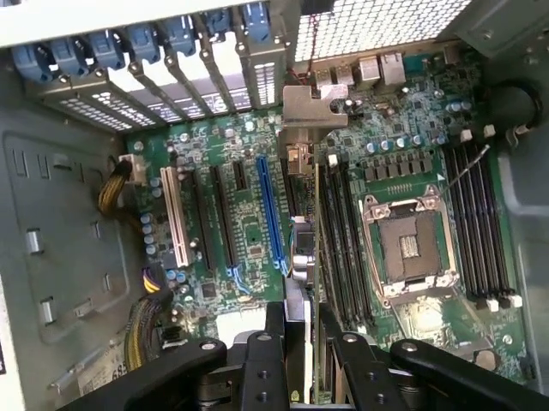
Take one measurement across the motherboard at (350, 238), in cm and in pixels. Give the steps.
True span ≈ 31.2 cm
Opposite edges: (150, 271), (505, 213)
Apparent span = √((505 − 150)² + (271 − 213)²) = 360 px
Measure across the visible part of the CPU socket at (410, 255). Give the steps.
True span ≈ 8.3 cm
Opposite edges: (401, 200), (417, 294)
Apparent span = √((417 − 401)² + (294 − 200)²) = 95 px
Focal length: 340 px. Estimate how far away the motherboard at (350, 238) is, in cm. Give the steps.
Depth = focal length × true span ÷ apparent span = 340 × 31.2 ÷ 360 = 29.5 cm
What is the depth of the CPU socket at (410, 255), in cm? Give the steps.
Depth = focal length × true span ÷ apparent span = 340 × 8.3 ÷ 95 = 29.7 cm
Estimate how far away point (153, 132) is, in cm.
29.9
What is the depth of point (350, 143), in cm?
29.6
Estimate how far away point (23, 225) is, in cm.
17.4
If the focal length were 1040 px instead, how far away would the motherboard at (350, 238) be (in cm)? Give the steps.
Depth = focal length × true span ÷ apparent span = 1040 × 31.2 ÷ 360 = 90.1 cm
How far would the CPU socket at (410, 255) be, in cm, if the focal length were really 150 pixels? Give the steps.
Depth = focal length × true span ÷ apparent span = 150 × 8.3 ÷ 95 = 13.1 cm
